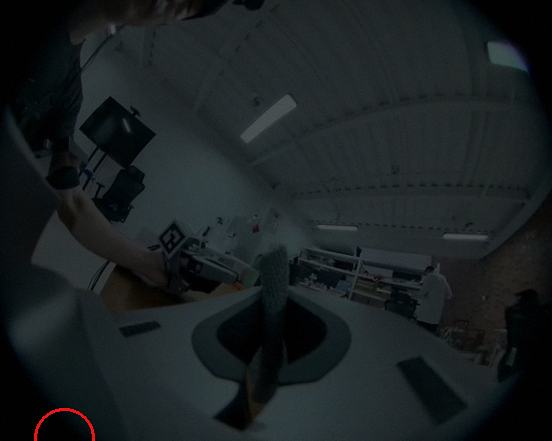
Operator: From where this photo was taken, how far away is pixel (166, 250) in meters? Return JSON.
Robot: {"result_m": 0.21}
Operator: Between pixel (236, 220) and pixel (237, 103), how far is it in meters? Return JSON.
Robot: {"result_m": 2.19}
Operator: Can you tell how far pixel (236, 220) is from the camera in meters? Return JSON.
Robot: {"result_m": 2.67}
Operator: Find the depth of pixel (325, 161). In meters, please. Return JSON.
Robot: {"result_m": 2.21}
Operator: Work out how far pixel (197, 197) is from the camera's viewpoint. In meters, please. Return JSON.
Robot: {"result_m": 2.18}
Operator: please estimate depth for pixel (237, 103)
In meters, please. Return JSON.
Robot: {"result_m": 1.71}
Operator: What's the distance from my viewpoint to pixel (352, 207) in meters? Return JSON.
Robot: {"result_m": 2.93}
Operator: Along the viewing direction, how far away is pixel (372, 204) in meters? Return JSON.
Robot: {"result_m": 2.55}
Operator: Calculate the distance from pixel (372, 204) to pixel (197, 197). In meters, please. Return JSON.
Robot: {"result_m": 3.68}
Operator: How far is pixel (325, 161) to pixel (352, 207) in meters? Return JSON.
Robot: {"result_m": 1.46}
